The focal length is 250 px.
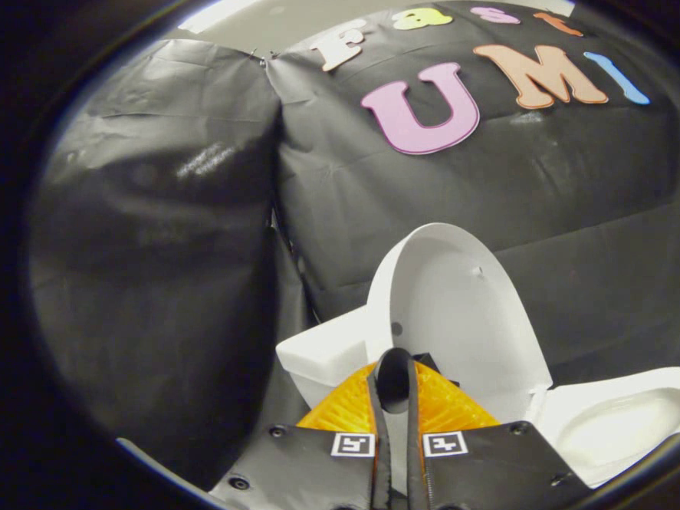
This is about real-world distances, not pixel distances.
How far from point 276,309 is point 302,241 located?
0.847 feet

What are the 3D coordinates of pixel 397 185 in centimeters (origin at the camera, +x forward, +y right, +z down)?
(61.6, 14.1, -20.9)

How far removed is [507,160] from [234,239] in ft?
2.204

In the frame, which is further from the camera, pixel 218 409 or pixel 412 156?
pixel 412 156

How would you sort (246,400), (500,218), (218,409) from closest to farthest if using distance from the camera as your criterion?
(218,409) < (246,400) < (500,218)

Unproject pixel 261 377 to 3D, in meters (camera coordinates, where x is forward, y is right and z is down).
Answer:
(0.443, -0.178, 0.278)

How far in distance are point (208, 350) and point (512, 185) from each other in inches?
29.31

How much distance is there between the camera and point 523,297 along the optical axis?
1.502ft

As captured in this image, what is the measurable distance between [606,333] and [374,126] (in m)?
0.914

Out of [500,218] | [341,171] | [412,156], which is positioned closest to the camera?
[500,218]

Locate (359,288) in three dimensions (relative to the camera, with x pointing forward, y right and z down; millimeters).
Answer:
(683, 51, 106)

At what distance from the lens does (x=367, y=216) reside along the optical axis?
663 mm

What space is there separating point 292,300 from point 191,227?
1.125 ft

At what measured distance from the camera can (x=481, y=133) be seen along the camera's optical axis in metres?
0.473

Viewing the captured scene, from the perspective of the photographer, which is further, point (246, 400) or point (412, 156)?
point (412, 156)

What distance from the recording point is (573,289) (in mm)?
384

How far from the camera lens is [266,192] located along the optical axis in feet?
2.287

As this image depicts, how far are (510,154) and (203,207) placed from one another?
28.08 inches

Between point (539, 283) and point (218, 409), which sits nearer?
point (218, 409)

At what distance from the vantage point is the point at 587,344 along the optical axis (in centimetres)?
35.0

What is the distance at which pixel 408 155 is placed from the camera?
0.592m

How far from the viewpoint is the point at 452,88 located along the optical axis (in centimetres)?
46.6

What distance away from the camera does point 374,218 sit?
0.654m
